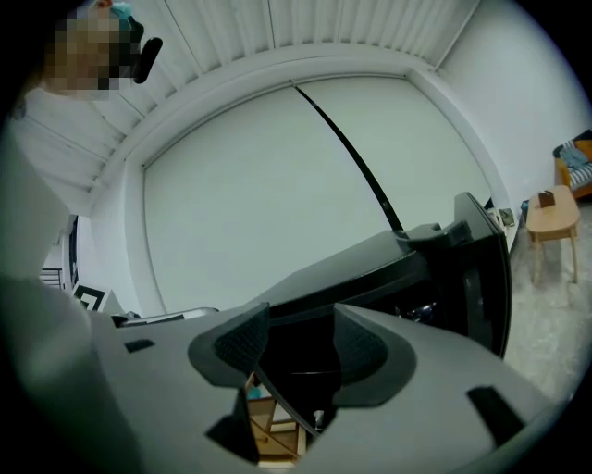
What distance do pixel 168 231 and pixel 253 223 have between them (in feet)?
2.368

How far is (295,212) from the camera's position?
0.826m

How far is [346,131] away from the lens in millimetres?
874

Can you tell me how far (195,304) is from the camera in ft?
2.549

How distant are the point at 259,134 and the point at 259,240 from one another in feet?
2.638

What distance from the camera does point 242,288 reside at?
0.782 metres

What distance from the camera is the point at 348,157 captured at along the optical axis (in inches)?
33.96

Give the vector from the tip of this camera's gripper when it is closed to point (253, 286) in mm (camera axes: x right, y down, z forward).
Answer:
(-256, 246, 675)

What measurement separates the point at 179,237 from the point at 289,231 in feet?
2.634

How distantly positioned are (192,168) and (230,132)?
41.8 cm

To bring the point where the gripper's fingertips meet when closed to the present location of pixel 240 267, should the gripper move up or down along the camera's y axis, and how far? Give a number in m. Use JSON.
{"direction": "down", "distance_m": 0.134}

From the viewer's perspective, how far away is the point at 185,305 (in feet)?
2.551

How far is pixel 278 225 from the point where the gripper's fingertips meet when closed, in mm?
731

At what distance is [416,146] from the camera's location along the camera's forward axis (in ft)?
2.776

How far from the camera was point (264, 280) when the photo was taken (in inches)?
30.86

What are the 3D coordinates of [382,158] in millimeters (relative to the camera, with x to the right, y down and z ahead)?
(600, -553, 836)

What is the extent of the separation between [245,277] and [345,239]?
63.6 cm

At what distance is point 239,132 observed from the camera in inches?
36.15

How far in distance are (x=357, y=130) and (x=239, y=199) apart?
1008 millimetres

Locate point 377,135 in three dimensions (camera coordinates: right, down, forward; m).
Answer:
(0.618, -0.783, 0.863)

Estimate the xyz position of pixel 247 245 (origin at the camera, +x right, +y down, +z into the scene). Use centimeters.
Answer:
(-30.6, 5.8, 81.1)

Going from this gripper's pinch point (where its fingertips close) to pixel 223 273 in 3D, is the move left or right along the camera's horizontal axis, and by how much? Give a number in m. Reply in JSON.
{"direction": "left", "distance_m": 0.461}
